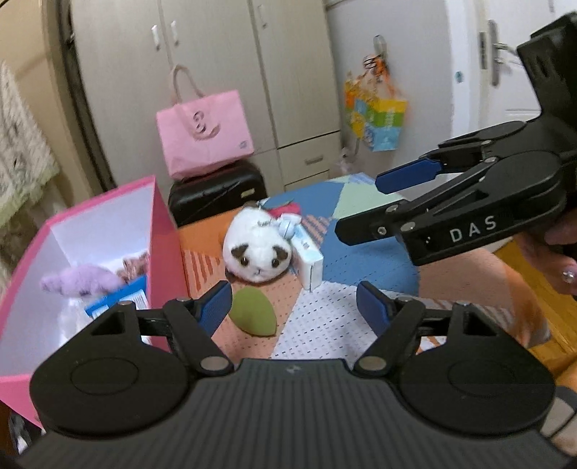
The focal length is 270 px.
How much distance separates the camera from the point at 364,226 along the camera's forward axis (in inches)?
6.14

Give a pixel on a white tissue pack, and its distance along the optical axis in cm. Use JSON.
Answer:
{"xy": [309, 261], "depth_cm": 25.9}

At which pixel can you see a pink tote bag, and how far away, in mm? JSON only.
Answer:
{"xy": [203, 133], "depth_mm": 867}

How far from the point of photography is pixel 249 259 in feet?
0.88

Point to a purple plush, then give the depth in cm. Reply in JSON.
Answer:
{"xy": [81, 281], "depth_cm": 22.2}

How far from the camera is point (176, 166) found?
849 millimetres

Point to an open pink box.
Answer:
(164,252)

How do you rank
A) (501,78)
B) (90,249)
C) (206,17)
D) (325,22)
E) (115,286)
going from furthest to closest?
(325,22), (206,17), (501,78), (90,249), (115,286)

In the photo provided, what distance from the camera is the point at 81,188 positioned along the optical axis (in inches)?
35.83

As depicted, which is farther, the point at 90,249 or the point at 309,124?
the point at 309,124

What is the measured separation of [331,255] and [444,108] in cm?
64.2

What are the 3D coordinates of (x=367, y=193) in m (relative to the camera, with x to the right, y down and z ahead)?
(0.126, -0.050, 0.435)

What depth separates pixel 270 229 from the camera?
0.919 feet

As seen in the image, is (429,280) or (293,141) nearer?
(429,280)

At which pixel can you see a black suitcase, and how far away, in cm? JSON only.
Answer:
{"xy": [216, 190], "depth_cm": 87.9}

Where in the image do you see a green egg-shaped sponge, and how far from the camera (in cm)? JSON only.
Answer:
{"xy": [254, 312], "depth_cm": 22.9}

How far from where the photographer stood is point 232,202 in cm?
91.3

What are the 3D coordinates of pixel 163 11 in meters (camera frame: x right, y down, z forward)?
(-0.468, -0.774, 0.668)

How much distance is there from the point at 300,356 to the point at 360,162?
1127 mm

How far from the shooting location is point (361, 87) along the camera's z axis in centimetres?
84.1

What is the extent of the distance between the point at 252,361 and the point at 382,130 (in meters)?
0.91

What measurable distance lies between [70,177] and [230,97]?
2.560 ft

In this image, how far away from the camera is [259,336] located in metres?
0.24
